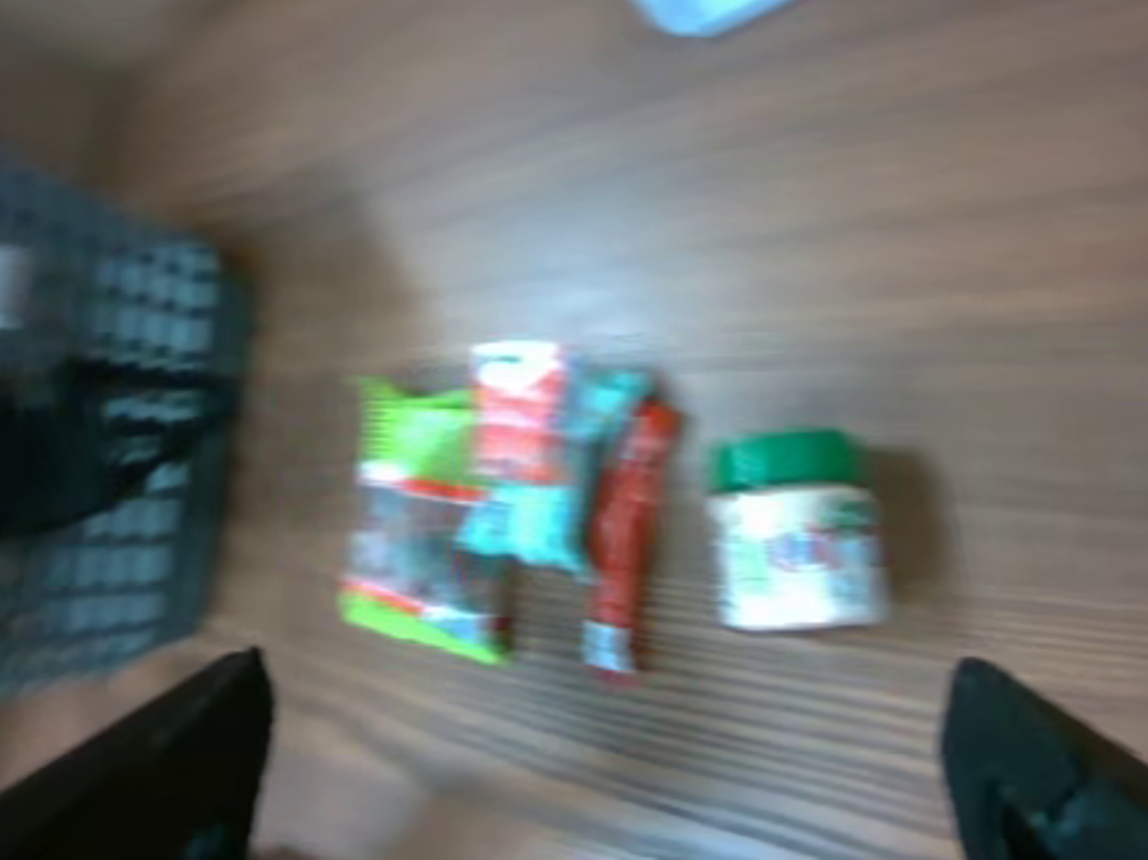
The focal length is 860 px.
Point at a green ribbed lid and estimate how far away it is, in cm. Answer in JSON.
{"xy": [806, 455], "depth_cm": 36.1}
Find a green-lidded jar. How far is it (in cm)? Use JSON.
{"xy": [793, 507], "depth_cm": 35.6}
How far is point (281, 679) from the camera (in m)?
0.621
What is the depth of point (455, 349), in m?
0.576
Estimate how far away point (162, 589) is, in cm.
65.3
